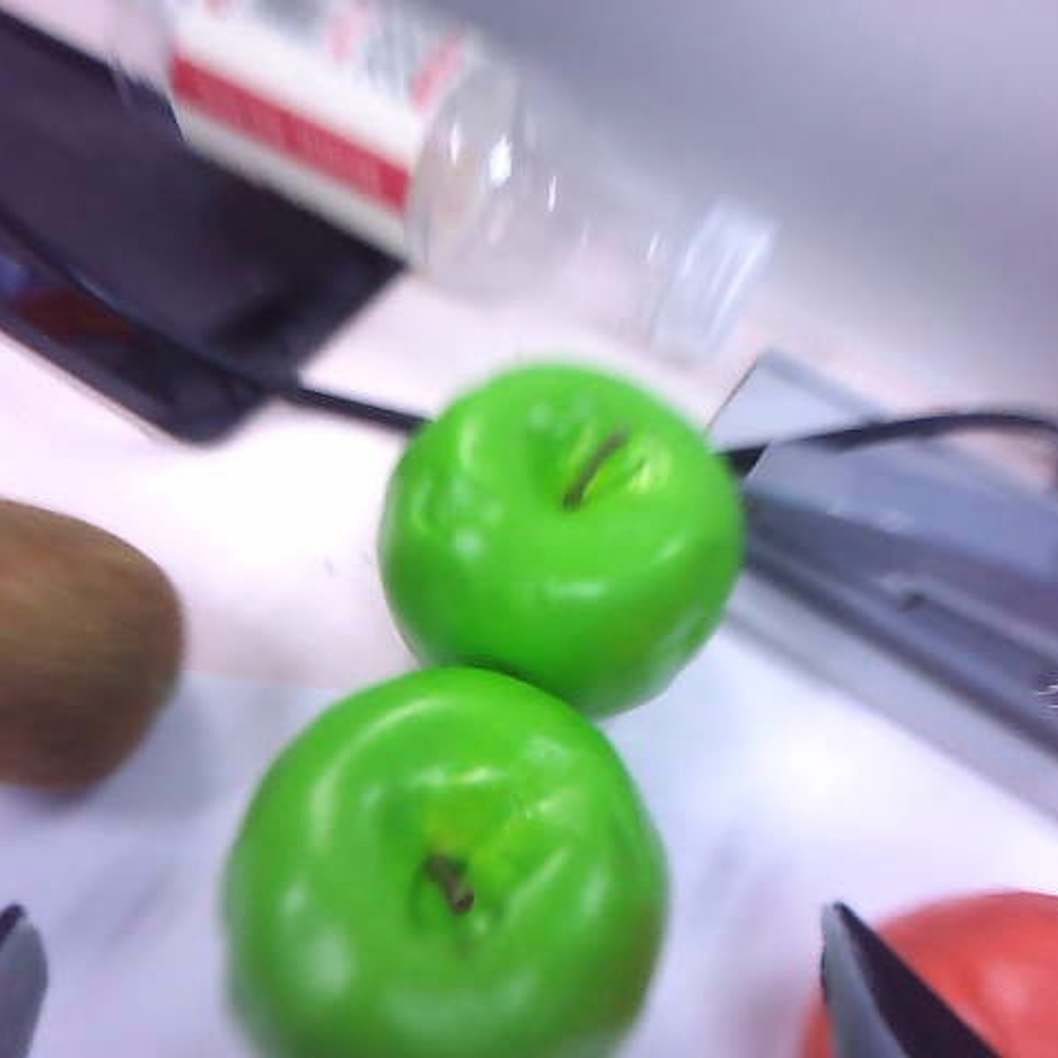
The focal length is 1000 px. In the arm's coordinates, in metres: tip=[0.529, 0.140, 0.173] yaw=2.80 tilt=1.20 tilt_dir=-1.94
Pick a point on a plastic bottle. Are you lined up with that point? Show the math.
Plastic bottle: at (369, 109)
Where the gripper would land if it went straight down: (430, 1044)
Offset right in the picture ≈ -0.036 m
Offset up in the picture ≈ 0.231 m
Picture right, in the arm's axes = (cos(yaw), sin(yaw)) = (cos(2.80), sin(2.80)) = (-0.942, 0.335)
Picture up, in the arm's axes = (-sin(yaw), cos(yaw)) = (-0.335, -0.942)
Move = offset right × picture right + offset up × picture up = -0.036 × (-0.942, 0.335) + 0.231 × (-0.335, -0.942) = (-0.043, -0.230) m
New position = tip + move = (0.529, 0.140) + (-0.043, -0.230) = (0.486, -0.090) m
Distance to move = √((-0.043)² + (-0.230)²) = 0.234 m
Lined up (within 0.02 m)? 0.234 ≥ 0.02, so no
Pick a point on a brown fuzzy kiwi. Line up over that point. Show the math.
Brown fuzzy kiwi: at (7, 638)
Where the gripper would land if it went straight down: (430, 1044)
Offset right in the picture ≈ -0.088 m
Offset up in the picture ≈ 0.071 m
Picture right, in the arm's axes = (cos(yaw), sin(yaw)) = (cos(2.80), sin(2.80)) = (-0.942, 0.335)
Picture up, in the arm's axes = (-sin(yaw), cos(yaw)) = (-0.335, -0.942)
Move = offset right × picture right + offset up × picture up = -0.088 × (-0.942, 0.335) + 0.071 × (-0.335, -0.942) = (0.059, -0.096) m
New position = tip + move = (0.529, 0.140) + (0.059, -0.096) = (0.588, 0.044) m
Distance to move = √(0.059² + (-0.096)²) = 0.113 m
Already lined up (within 0.02 m)? 0.113 ≥ 0.02, so no
